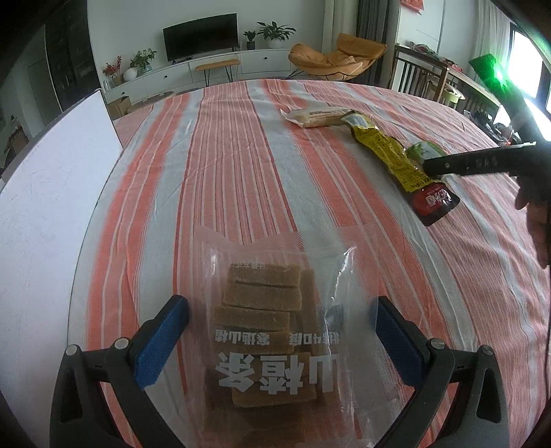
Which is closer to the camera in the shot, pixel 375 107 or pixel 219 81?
pixel 375 107

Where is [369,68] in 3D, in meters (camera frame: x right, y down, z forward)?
(1.028, -1.884, 1.661)

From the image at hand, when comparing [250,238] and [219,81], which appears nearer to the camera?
[250,238]

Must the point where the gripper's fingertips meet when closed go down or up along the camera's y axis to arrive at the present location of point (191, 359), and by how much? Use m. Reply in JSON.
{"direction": "down", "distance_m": 0.031}

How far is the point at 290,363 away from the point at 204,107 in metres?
0.35

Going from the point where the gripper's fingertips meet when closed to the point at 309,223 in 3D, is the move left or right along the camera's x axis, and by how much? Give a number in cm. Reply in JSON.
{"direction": "right", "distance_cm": 2.2}

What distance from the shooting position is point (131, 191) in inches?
6.62

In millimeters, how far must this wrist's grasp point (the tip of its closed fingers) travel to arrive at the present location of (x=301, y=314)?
34

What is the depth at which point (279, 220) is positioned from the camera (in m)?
0.14

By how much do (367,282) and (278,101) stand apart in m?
0.29

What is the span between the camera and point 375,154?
0.644 feet

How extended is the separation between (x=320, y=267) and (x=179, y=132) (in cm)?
23.8

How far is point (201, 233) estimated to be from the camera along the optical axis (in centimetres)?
13.8

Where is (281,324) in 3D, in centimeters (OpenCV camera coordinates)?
(0.1, 4.0, 9.1)

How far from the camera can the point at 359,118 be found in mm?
205

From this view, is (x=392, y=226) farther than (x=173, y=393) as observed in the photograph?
Yes

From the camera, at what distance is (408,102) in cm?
35.0

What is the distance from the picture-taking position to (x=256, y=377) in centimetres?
7.5

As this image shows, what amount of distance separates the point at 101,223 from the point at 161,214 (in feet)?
0.24

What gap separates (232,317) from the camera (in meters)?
0.09

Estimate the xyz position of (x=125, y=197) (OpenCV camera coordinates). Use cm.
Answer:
(-14.8, -3.8, 16.4)

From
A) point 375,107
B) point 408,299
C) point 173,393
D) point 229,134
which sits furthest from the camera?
point 375,107

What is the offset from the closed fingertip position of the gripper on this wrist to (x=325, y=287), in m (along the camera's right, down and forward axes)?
(0.027, -0.005, -0.014)

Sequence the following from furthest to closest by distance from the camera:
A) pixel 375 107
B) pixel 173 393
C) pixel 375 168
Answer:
1. pixel 375 107
2. pixel 375 168
3. pixel 173 393

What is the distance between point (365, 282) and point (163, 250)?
13.3 centimetres

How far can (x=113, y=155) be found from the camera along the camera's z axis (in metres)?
0.19
